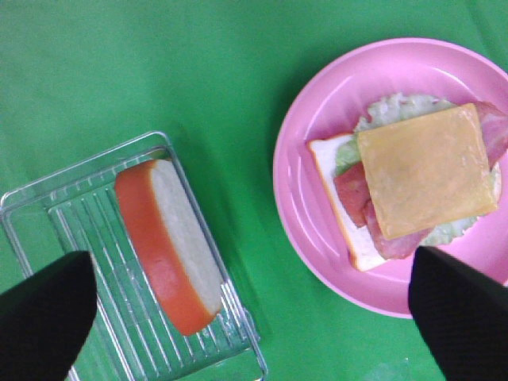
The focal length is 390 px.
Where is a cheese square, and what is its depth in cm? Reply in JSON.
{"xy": [425, 163], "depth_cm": 29.3}
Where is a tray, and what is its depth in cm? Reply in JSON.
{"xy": [64, 212], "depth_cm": 32.8}
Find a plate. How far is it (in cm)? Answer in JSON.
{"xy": [438, 67], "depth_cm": 30.8}
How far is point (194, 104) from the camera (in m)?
0.327
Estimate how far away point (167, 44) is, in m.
0.326
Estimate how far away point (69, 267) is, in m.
0.104
